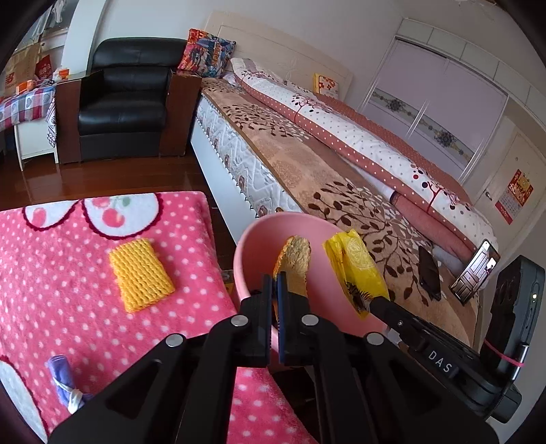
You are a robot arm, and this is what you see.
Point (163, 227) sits 9.6 inches from the camera.
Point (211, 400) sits 1.6 inches from the camera.
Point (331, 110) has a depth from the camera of 30.0 inches.
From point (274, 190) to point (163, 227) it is 14.0 inches.
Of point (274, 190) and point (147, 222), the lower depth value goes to point (147, 222).
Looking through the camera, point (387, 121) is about 88.8 inches away.
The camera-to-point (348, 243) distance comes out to 7.8 inches.
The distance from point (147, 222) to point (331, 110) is 32.1 inches.
